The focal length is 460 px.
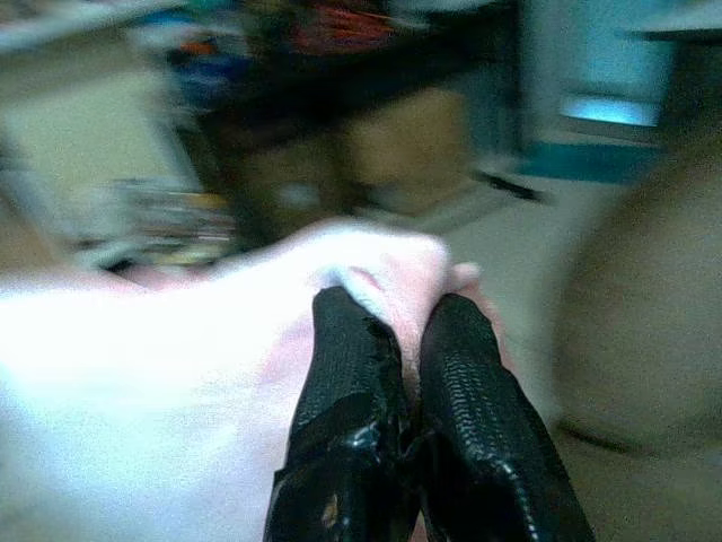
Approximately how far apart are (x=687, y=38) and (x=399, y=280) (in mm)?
1013

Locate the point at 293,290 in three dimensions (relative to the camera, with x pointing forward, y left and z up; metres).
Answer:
(0.113, 0.017, -0.006)

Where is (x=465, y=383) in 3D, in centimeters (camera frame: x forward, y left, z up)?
(6.3, -1.4, -1.6)

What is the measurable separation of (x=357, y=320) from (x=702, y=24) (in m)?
1.056

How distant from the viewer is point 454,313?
0.076 m

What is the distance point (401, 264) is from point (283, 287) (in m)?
0.041

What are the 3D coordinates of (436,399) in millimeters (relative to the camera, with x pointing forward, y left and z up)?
(63, -10, -18)

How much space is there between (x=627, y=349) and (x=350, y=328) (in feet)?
1.696

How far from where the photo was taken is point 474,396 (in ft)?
0.199

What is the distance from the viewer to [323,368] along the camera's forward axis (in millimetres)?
66

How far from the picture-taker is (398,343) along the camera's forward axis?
7.3 cm

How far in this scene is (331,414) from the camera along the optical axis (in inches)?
2.36

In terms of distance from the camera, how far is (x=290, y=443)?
61 millimetres

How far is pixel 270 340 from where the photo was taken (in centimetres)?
11.2

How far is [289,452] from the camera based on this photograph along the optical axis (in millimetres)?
60

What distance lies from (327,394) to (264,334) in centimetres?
5.4

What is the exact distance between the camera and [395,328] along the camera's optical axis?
0.245ft
